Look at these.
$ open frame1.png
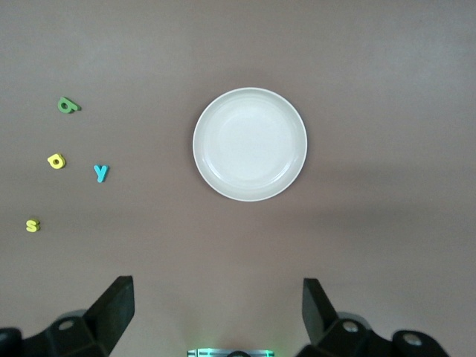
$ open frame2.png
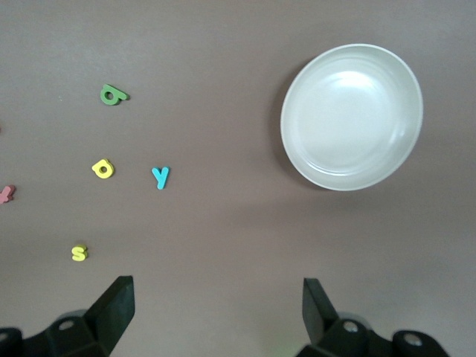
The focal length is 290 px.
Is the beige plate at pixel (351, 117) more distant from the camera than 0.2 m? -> yes
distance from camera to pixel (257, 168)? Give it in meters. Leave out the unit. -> 0.431
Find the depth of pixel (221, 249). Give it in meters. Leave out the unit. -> 0.466
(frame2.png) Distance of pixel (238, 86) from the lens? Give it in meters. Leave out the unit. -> 0.398
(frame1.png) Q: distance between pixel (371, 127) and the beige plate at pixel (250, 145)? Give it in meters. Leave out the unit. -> 0.219
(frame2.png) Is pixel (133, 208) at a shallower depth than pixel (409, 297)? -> yes
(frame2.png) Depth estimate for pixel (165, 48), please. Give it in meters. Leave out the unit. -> 0.380
